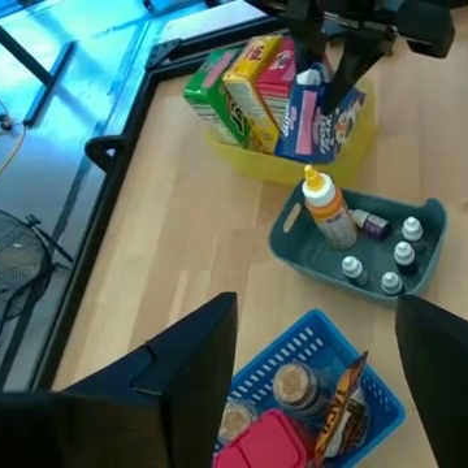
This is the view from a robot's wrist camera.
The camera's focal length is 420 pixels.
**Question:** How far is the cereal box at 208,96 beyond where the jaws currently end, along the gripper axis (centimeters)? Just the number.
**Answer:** 38.8

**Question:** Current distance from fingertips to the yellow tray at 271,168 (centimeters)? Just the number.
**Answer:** 40.6

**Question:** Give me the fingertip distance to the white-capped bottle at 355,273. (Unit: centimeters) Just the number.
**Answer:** 29.4

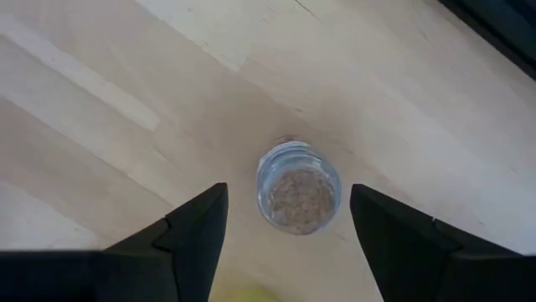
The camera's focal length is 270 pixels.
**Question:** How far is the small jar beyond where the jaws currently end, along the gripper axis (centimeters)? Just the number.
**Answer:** 1.3

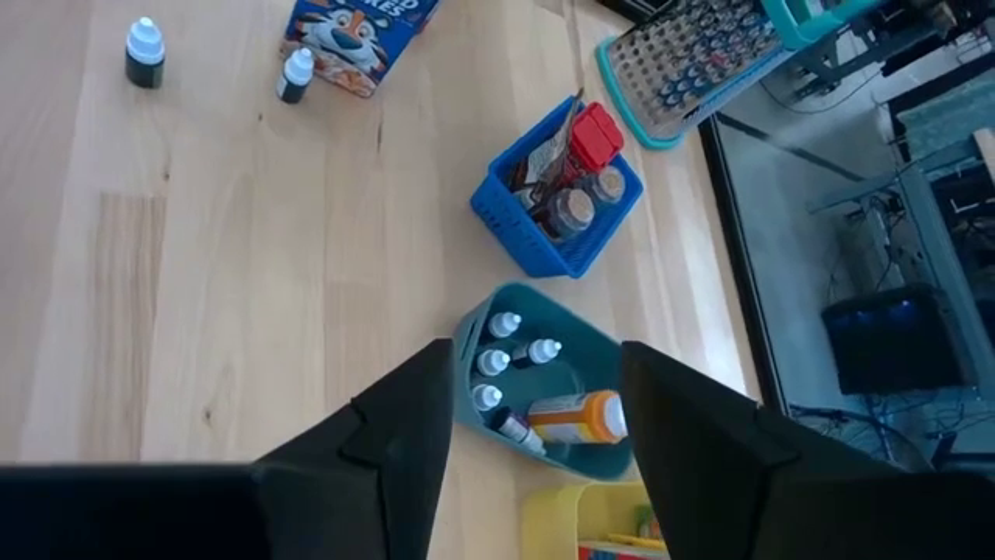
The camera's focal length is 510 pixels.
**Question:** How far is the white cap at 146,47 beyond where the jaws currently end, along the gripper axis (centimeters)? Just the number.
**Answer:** 21.8

